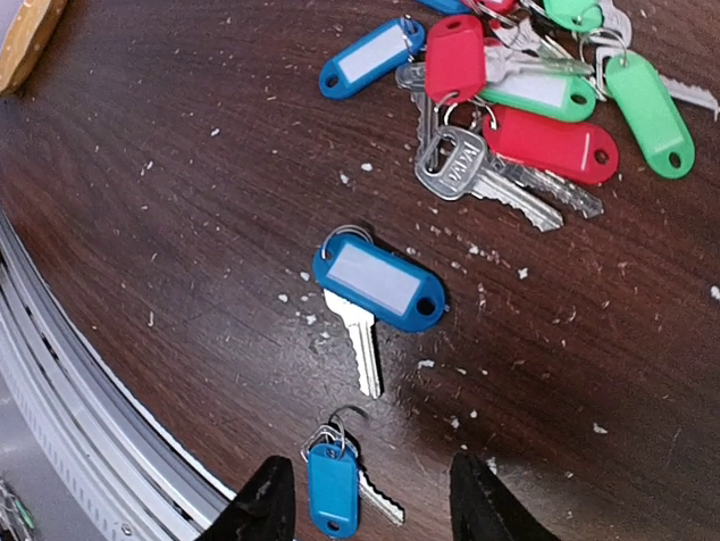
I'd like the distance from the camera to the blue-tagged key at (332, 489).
14.0 centimetres
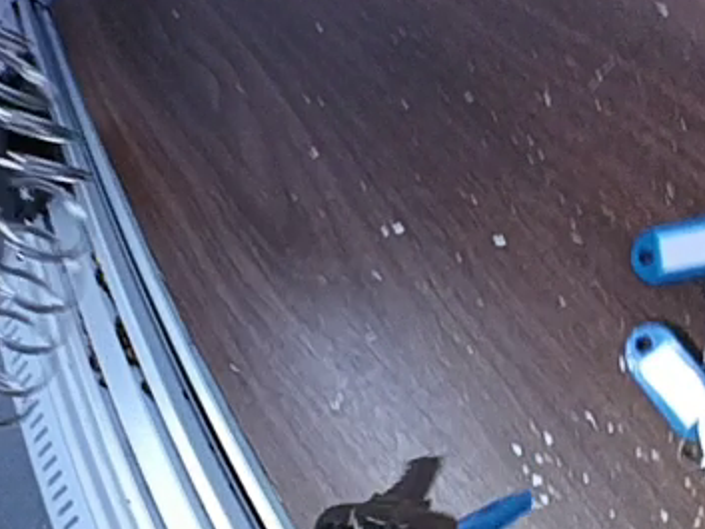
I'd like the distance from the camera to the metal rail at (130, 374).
37.8 centimetres
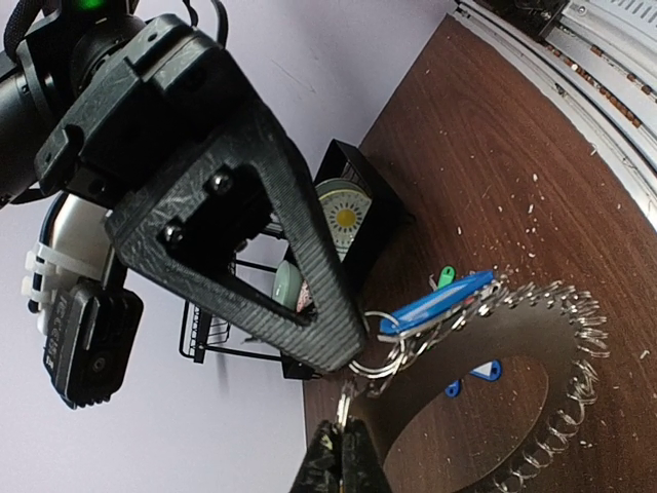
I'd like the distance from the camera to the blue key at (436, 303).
10.1 centimetres
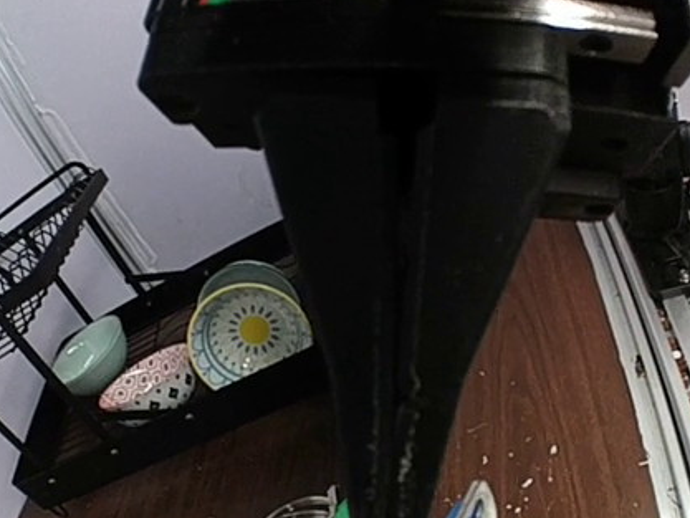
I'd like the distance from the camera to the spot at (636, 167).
11.1 centimetres
